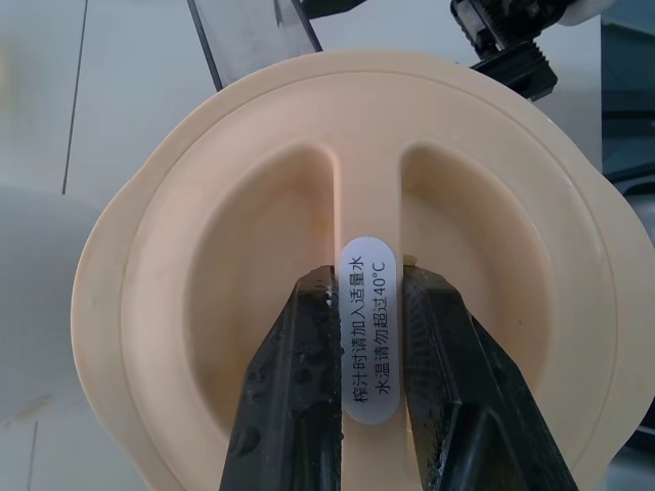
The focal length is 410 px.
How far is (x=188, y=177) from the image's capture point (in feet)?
0.327

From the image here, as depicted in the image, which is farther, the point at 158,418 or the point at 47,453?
the point at 47,453

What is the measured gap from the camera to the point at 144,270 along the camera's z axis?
97 millimetres

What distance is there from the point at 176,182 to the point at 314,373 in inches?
2.45

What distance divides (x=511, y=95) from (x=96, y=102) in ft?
0.951

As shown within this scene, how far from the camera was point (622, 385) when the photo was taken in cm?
9.3

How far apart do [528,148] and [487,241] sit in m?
0.026

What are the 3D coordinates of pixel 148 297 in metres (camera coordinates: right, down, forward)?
(-0.041, 0.012, 0.095)

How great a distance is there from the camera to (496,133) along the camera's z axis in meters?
0.101

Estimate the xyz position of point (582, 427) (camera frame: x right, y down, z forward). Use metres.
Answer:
(0.061, 0.042, 0.092)

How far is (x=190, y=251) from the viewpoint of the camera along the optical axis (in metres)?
0.096

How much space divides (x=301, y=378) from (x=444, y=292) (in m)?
0.033

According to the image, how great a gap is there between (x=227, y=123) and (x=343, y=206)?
37mm

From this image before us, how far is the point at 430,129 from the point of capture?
10.0cm

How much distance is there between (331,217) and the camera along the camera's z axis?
0.104 metres

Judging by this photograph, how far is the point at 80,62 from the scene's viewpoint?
0.293 m

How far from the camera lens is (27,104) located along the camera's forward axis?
0.291 m

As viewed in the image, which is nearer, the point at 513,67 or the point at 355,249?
the point at 355,249

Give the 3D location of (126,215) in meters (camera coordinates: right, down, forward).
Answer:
(-0.048, -0.007, 0.099)

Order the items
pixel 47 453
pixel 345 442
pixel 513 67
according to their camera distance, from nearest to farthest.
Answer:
pixel 345 442 → pixel 513 67 → pixel 47 453

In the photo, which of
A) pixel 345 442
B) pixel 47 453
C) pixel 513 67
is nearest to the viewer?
pixel 345 442
